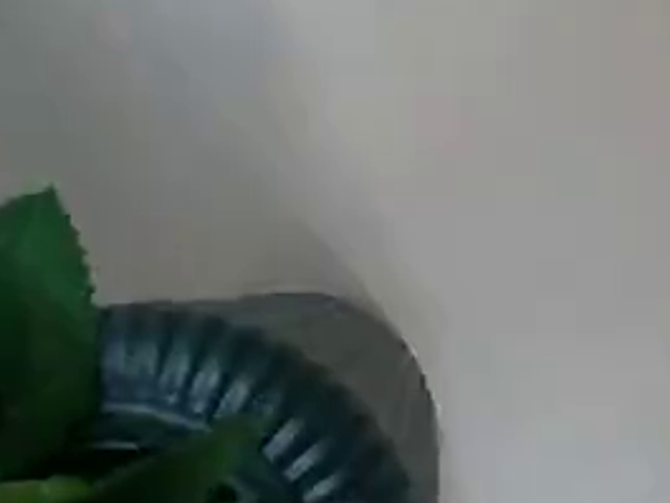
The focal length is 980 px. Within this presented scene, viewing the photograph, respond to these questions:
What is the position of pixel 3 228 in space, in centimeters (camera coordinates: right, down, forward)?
(-3.9, -0.3, 12.4)

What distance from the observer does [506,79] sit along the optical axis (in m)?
0.348

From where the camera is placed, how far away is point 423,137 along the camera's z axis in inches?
13.73

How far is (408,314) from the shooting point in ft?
1.133

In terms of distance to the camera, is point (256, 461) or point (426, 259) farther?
point (426, 259)

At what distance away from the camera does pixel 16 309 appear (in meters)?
0.125

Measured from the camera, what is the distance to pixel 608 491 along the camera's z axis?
1.110ft

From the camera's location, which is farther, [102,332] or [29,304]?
[102,332]

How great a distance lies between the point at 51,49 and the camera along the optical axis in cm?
35.7

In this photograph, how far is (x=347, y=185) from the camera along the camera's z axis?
349 millimetres

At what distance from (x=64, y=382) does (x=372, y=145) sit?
22.7cm

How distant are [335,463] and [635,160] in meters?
0.229

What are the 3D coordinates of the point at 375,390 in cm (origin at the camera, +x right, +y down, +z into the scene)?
(0.9, 2.9, 20.7)

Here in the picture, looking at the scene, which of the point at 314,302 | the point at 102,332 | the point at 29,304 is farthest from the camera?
the point at 314,302

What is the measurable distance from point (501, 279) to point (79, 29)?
17.0 cm

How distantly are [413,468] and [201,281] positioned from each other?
193 mm

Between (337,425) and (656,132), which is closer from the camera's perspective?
(337,425)

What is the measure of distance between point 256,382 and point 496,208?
205mm

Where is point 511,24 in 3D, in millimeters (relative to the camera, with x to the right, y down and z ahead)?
(64, -82, 349)

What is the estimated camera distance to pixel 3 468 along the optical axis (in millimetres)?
126

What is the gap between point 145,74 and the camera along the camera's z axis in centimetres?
35.5

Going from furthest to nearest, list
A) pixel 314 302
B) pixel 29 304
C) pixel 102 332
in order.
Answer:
pixel 314 302
pixel 102 332
pixel 29 304

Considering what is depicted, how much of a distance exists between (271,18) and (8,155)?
0.330 feet
